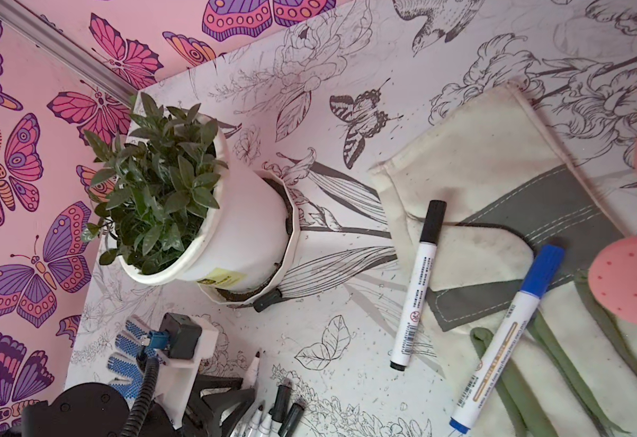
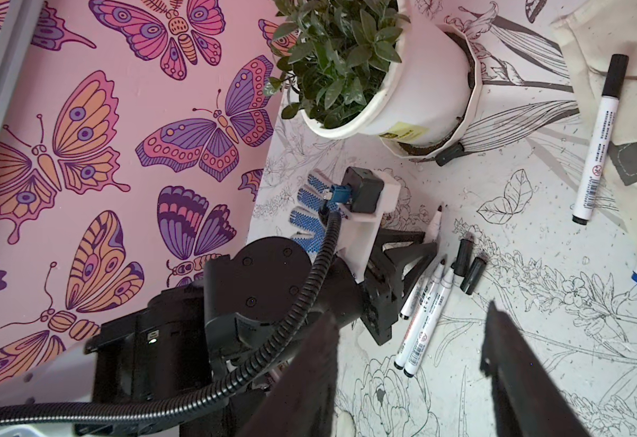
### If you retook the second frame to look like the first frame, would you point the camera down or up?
up

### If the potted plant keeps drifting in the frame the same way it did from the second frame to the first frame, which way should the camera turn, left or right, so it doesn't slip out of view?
left

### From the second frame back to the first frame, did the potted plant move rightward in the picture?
no

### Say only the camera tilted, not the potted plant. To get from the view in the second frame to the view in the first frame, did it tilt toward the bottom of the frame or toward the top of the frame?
toward the top of the frame

